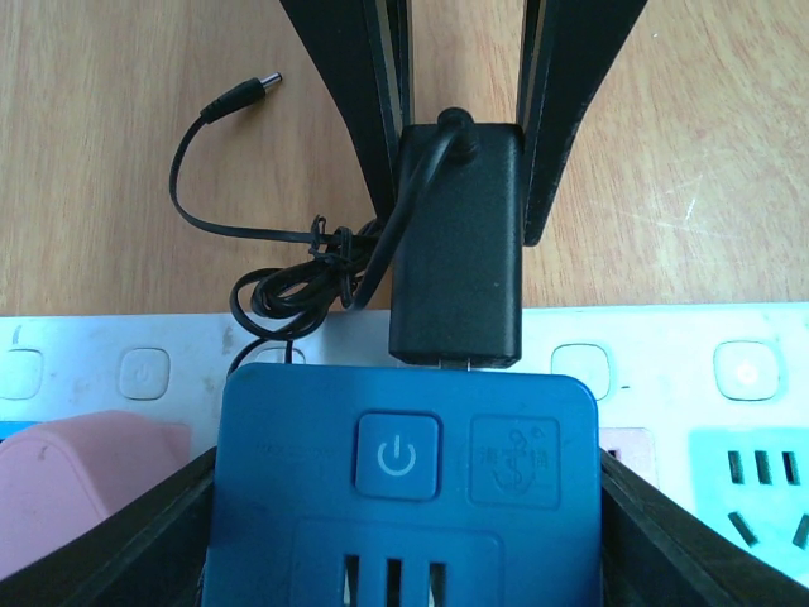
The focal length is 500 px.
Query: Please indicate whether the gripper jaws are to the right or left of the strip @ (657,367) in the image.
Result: Left.
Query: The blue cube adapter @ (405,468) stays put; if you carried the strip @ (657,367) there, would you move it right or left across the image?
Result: Left.
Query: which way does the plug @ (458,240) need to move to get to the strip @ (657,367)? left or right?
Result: Right.
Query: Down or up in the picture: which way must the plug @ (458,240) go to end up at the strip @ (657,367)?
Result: Down.
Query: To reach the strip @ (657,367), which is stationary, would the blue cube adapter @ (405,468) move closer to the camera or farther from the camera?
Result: Farther.
